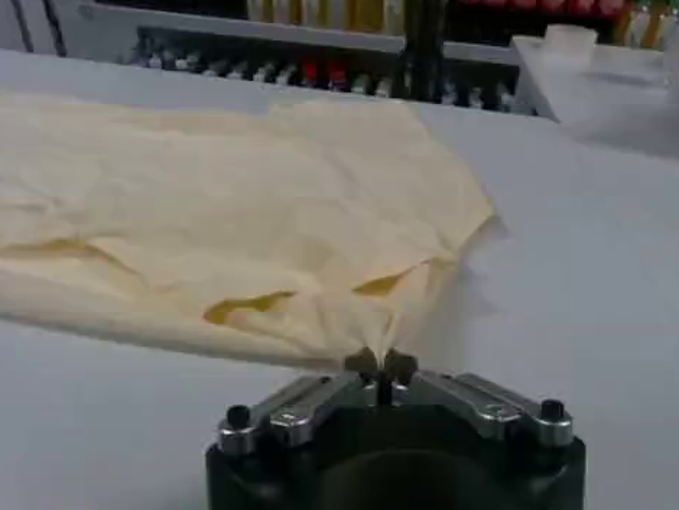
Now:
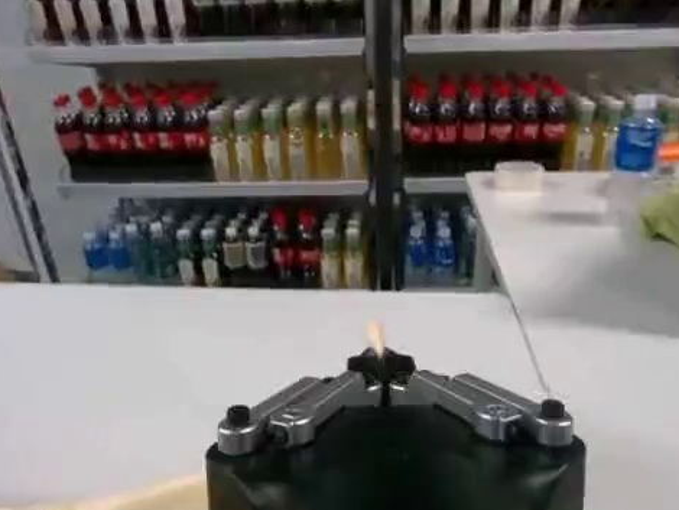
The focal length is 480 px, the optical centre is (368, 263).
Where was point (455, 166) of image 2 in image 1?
[500, 34]
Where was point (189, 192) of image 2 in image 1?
[217, 28]
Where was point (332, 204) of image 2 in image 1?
[363, 66]
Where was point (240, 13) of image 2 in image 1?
out of view
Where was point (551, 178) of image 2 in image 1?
[602, 49]
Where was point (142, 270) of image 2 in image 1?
hidden
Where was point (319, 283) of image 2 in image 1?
hidden
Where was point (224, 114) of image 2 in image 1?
out of view
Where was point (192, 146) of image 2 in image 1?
out of view
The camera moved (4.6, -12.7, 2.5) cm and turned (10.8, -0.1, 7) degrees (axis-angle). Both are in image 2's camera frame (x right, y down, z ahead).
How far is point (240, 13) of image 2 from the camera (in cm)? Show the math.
Match in image 1: out of view, so can't triangulate
Depth: about 122.1 cm
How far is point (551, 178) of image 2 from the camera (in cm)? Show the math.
Match in image 1: (602, 49)
Lens distortion: small
Without the rotation = (602, 49) rotated by (-10.8, 0.1, -7) degrees = (567, 125)
Parallax in y = 125 - 178 = -53 px
Pixels from centre = 125 - 263 = -138 px
Depth = (focal length * move down - pixels from centre * move ahead) / parallax = (480 * (-12.7) - (-138) * 2.5) / (-53) = (-6096 - (-345)) / (-53) = -5751 / (-53) = 108.5 cm
